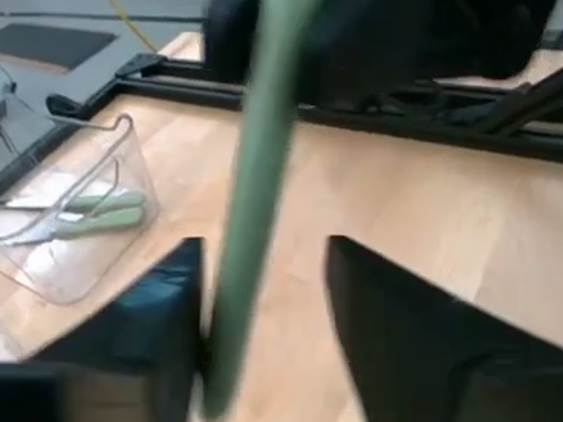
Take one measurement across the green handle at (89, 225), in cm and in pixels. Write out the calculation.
Physical size ≈ 10.5 cm
Endpoints: (54, 232), (145, 215)
Apparent size = sqrt((145 - 54)^2 + (232 - 215)^2) = 93 px
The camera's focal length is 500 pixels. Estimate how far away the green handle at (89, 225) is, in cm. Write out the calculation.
Depth = focal length * physical size / apparent size = 500 * 10.5 / 93 = 56.5 cm
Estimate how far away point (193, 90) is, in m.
0.675
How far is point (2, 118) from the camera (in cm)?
281.2
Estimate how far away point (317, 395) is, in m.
0.339
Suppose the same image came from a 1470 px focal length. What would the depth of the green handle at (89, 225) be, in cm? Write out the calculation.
Depth = focal length * physical size / apparent size = 1470 * 10.5 / 93 = 166.0 cm
